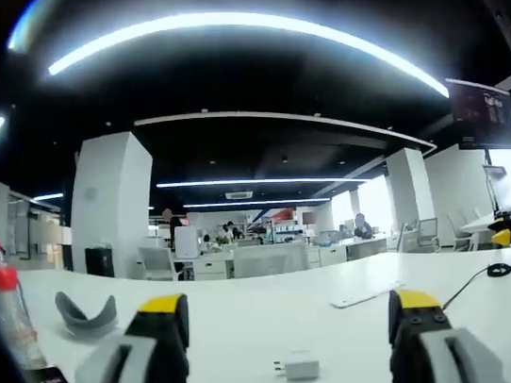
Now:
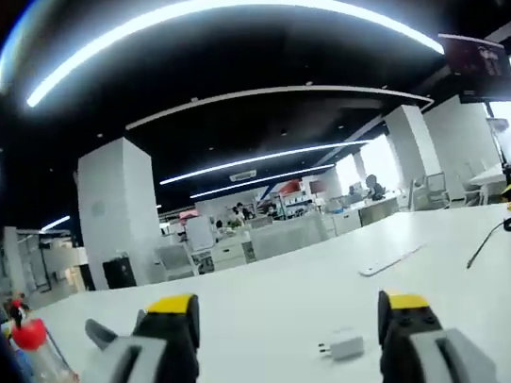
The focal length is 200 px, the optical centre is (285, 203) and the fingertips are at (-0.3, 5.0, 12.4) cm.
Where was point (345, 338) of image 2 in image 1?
[301, 359]
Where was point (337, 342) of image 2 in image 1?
[293, 363]
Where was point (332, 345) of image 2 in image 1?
[287, 365]
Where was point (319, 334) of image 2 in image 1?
[278, 354]
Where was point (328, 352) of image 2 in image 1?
[283, 371]
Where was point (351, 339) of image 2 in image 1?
[307, 361]
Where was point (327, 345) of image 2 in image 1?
[282, 364]
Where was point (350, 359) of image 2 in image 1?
[304, 381]
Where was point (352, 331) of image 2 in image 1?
[309, 354]
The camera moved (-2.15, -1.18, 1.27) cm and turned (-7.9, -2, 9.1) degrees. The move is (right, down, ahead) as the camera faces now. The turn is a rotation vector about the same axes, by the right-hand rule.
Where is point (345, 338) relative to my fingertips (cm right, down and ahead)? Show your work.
Match in image 1: (301, 359)
Lens distortion: too large to triangulate
Depth by eye: about 22.0 cm
Right of the camera: about 8.3 cm
Down from the camera: about 18.7 cm
Offset = (right, down, depth) - fingertips = (8.3, 18.7, 22.0) - (-0.3, 5.0, 12.4) = (8.6, 13.7, 9.6) cm
Between the fingers? no
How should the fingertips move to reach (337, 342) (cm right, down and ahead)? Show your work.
Match in image 1: (293, 363)
Lens distortion: too large to triangulate
Depth by eye: about 21.6 cm
Right of the camera: about 7.2 cm
Down from the camera: about 19.1 cm
Offset = (right, down, depth) - fingertips = (7.2, 19.1, 21.6) - (-0.3, 5.0, 12.4) = (7.5, 14.1, 9.2) cm
Between the fingers? no
